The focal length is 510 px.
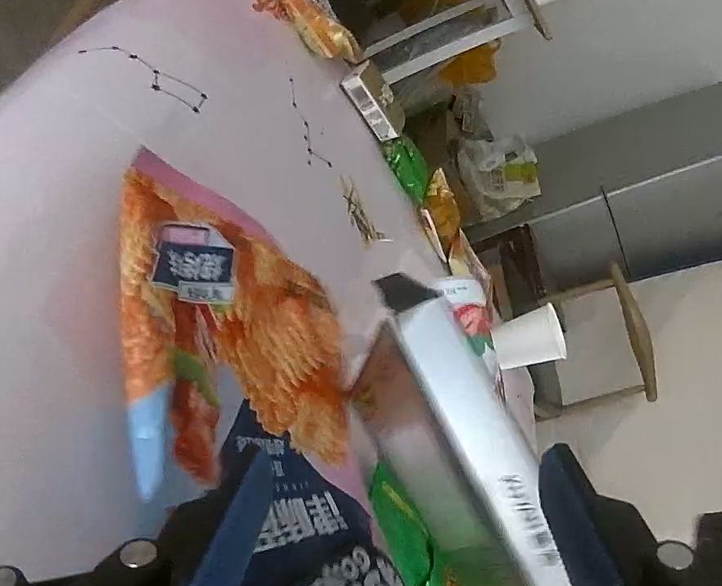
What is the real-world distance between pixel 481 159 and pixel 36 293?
1.80 meters

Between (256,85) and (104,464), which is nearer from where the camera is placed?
(104,464)

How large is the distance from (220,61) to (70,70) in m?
0.12

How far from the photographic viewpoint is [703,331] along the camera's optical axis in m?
1.61

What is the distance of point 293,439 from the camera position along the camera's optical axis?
19.7cm

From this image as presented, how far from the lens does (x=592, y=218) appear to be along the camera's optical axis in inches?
76.16

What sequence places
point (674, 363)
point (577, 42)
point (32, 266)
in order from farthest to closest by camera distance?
point (577, 42) → point (674, 363) → point (32, 266)

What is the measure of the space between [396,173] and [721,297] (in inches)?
72.53

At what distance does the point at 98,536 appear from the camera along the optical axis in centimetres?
13.2

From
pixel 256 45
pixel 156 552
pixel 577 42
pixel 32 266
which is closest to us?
pixel 156 552

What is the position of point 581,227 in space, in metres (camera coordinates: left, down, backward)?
(-0.922, -0.291, -1.971)

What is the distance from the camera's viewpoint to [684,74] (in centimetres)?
192.1

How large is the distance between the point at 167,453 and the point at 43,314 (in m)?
0.06

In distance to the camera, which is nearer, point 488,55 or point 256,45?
point 256,45

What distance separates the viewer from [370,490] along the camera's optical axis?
239 millimetres

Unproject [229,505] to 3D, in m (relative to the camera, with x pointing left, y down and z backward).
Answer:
(0.027, 0.042, -0.092)

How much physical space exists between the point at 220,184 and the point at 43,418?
15.4 cm

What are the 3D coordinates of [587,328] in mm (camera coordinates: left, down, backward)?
(-919, 136, -1904)

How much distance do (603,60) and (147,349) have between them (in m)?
2.47

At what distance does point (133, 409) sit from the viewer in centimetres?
14.5

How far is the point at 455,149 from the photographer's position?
178.1cm

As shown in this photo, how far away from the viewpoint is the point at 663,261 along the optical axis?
198.8cm

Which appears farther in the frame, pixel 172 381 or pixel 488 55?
pixel 488 55
